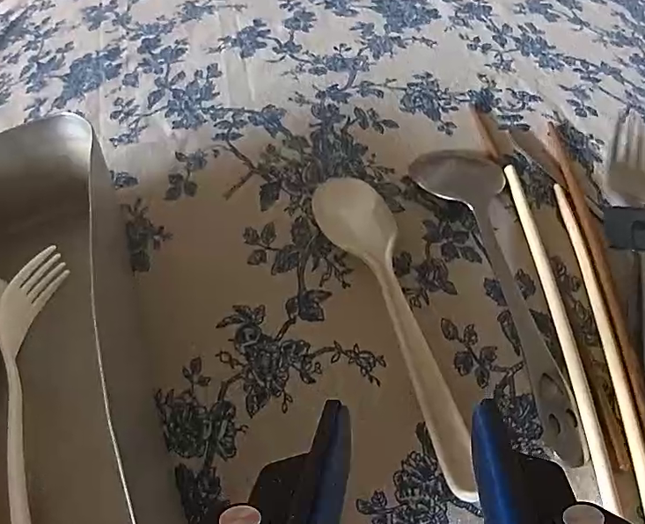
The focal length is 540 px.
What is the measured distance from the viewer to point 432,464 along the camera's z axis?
0.166 metres

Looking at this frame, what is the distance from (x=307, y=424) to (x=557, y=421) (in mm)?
88

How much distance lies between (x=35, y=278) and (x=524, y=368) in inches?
7.74

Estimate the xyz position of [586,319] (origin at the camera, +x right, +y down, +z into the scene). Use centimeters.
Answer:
(10.5, 2.3, 19.7)

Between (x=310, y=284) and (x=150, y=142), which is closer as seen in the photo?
(x=310, y=284)

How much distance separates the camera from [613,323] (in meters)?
0.191

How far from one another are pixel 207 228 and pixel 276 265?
4.0 centimetres

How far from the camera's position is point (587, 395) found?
0.170 meters

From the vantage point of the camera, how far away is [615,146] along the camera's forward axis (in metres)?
0.265

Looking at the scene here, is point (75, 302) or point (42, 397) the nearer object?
point (42, 397)

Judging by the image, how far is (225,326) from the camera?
0.673 feet

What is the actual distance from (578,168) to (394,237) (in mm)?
111

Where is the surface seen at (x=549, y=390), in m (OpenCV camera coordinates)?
(0.081, 0.047, 0.179)

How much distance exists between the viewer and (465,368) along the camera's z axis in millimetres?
187

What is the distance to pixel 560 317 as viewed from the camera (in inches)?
7.47

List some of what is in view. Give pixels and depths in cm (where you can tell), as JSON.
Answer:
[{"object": "cream fork", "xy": [27, 282], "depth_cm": 19.9}, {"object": "cream plastic spoon", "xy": [388, 282], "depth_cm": 21.1}, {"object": "steel tray", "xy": [111, 256]}]

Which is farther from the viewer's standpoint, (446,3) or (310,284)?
(446,3)

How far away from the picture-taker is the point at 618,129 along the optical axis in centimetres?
27.4
